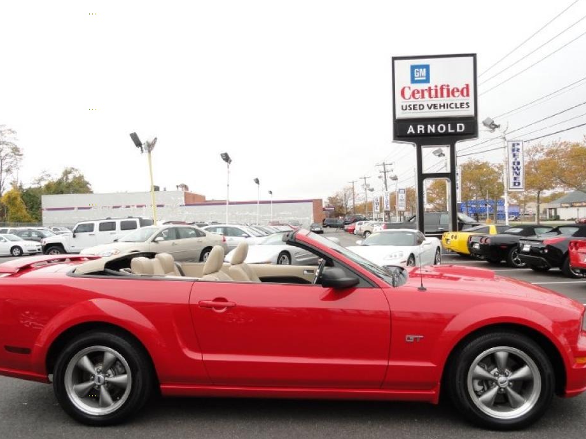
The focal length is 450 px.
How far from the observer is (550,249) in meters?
11.5

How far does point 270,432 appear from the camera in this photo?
123 inches

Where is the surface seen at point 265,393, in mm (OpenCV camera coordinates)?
(-200, 1242, 3199)

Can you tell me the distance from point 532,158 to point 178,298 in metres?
48.6

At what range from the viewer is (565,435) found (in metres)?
3.05

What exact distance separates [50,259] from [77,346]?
4.65 ft

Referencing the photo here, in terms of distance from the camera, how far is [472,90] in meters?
20.7

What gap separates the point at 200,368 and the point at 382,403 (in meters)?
1.51

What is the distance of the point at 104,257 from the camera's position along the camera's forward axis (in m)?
4.06

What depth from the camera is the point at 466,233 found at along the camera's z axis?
685 inches

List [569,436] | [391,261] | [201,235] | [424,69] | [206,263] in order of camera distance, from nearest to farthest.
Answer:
1. [569,436]
2. [206,263]
3. [391,261]
4. [201,235]
5. [424,69]

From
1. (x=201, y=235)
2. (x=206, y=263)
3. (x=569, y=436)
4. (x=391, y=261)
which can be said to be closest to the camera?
(x=569, y=436)

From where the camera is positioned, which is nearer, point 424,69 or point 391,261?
point 391,261

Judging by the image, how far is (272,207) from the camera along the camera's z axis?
6538cm

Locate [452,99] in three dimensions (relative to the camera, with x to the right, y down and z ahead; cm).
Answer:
(727, -548, 2081)

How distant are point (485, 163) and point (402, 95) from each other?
1544 inches

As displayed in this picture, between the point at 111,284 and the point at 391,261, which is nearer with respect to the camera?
the point at 111,284

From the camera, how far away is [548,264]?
11.5 meters

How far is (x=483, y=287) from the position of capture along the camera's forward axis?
11.0 ft

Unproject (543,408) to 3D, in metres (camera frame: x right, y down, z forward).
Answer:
(1.70, 1.29, 3.08)

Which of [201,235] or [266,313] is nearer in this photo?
[266,313]

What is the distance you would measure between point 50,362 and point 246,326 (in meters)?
1.56

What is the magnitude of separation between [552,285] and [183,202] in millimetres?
63423
